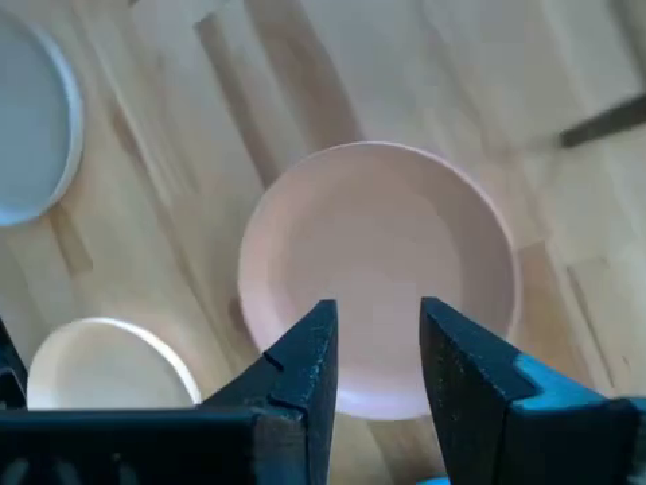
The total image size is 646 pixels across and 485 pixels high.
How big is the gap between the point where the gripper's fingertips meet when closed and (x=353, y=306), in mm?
228

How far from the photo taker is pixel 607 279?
0.918 ft

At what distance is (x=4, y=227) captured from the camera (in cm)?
42.3

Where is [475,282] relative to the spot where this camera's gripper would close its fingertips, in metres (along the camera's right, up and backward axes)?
(0.091, -0.009, -0.190)

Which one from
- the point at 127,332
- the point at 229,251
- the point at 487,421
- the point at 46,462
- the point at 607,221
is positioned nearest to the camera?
the point at 46,462

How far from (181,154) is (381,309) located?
20.2cm

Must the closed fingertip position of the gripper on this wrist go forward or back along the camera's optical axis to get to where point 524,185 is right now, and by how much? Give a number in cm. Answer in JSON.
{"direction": "forward", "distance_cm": 17.7}

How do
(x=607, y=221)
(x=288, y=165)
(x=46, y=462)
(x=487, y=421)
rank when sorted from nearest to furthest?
(x=46, y=462) < (x=487, y=421) < (x=607, y=221) < (x=288, y=165)

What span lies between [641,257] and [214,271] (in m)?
0.31

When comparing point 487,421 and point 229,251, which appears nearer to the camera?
point 487,421

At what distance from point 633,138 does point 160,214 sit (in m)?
0.35

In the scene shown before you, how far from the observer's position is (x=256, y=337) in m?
0.33

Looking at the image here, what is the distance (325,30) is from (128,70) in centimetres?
16.8

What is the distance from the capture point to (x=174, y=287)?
379 millimetres

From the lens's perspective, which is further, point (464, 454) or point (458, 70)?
point (458, 70)

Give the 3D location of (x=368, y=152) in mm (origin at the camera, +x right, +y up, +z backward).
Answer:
(31, 61, -296)

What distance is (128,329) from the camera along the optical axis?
38.3 centimetres

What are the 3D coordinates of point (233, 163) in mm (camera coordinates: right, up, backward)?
(-70, 62, -345)

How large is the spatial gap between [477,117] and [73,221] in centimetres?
35.2

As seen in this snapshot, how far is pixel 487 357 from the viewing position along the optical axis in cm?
7.3

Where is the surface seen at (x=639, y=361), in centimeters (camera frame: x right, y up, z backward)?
(21.2, -8.0, -28.2)

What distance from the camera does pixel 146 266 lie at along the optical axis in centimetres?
38.4

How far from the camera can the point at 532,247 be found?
0.29 metres

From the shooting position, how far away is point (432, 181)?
0.968ft

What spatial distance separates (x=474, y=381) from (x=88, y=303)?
417 mm

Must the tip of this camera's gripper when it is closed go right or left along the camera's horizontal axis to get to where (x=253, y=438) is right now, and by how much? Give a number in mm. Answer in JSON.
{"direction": "left", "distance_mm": 20}

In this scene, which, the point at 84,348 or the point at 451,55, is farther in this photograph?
the point at 84,348
